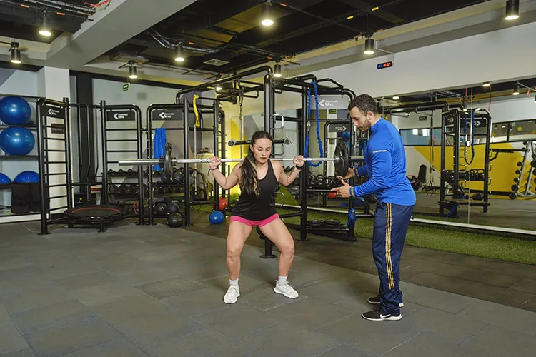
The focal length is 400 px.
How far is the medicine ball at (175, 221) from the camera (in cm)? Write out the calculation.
Endpoints: (166, 220), (183, 220)
Physical size ≈ 24.9 cm
Apparent size = 183 - 166 = 17 px
Depth = focal length · physical size / apparent size = 400 · 24.9 / 17 = 585.9 cm
